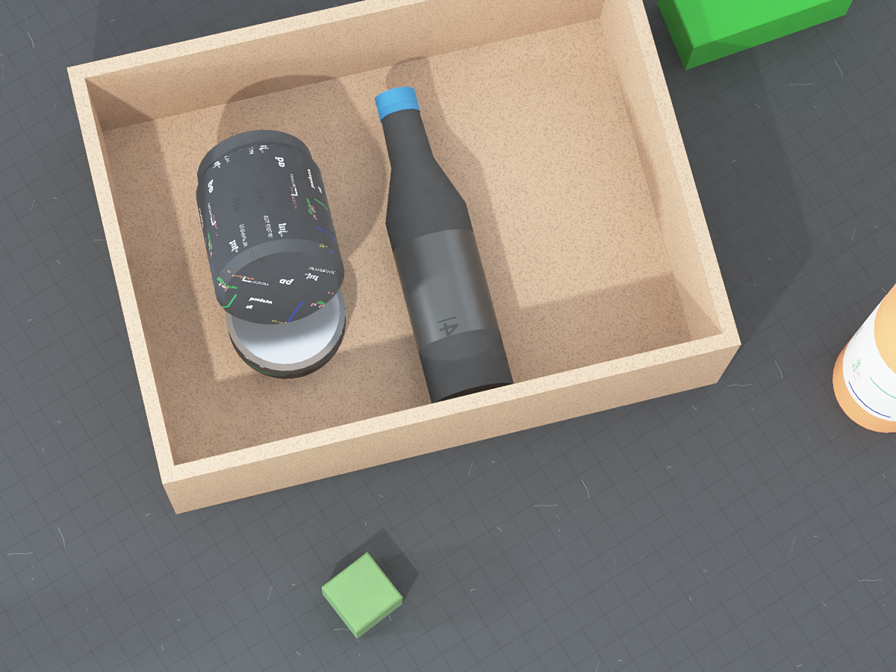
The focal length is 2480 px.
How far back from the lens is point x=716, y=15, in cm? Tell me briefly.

Depth: 181 centimeters.

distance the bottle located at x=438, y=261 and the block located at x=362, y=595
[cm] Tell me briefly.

They're about 24 centimeters apart.

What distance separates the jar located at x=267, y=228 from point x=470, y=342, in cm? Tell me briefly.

Close to 17 centimeters.

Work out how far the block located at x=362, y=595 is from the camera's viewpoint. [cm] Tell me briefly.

I'd estimate 171 centimeters.

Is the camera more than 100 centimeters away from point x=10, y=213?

Yes.

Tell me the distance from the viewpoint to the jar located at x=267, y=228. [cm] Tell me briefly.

Looks like 167 centimeters.

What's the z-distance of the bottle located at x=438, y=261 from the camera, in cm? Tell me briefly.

The bottle located at x=438, y=261 sits about 174 centimeters away.

